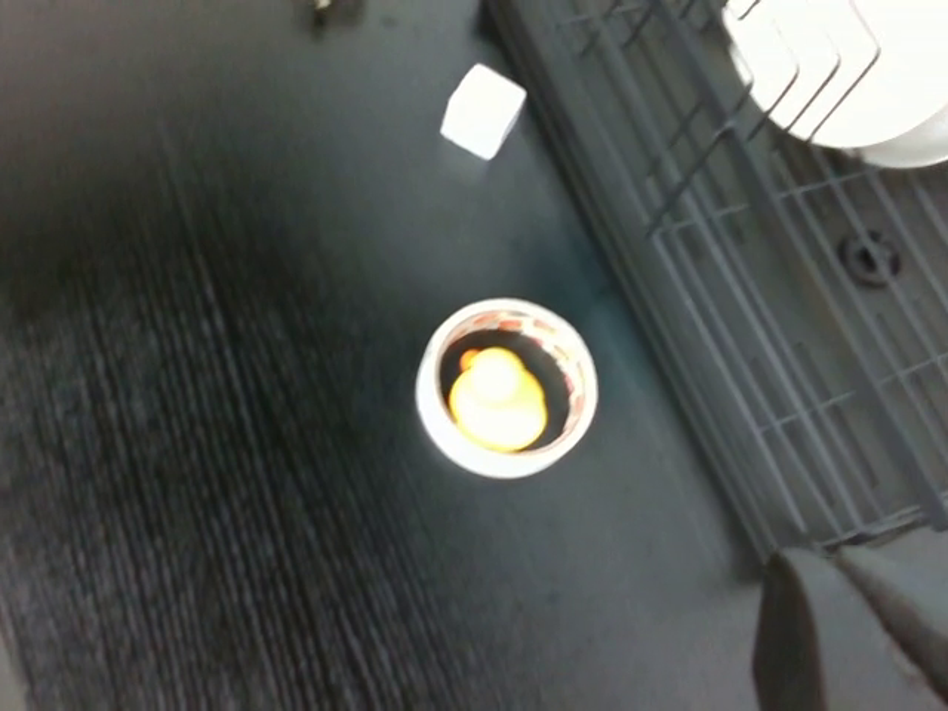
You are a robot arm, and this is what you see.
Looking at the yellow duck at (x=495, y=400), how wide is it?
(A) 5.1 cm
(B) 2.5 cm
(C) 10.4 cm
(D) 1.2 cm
A
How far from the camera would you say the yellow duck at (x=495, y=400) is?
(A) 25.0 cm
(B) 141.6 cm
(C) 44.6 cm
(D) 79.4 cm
C
